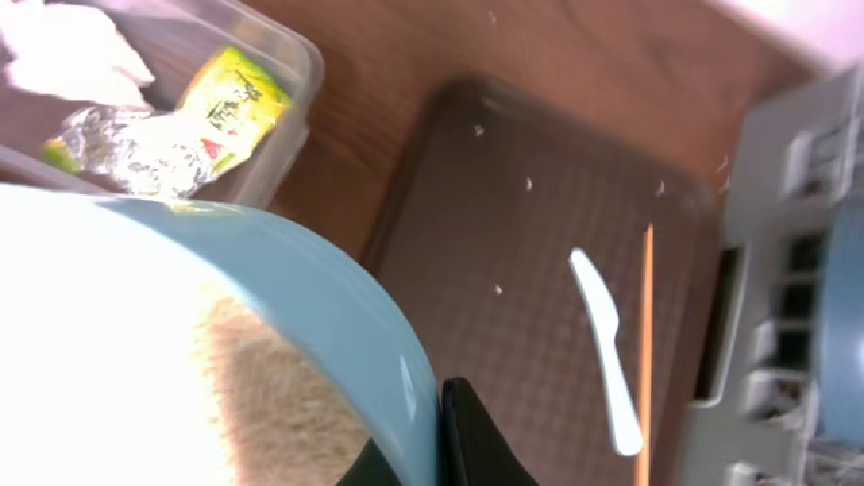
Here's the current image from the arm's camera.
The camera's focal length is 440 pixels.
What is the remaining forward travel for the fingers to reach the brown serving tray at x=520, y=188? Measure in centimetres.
28.6 centimetres
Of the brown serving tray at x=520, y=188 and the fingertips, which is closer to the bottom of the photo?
the fingertips
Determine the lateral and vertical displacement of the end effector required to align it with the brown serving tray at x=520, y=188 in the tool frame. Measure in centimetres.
7.3 centimetres right / 5.0 centimetres down
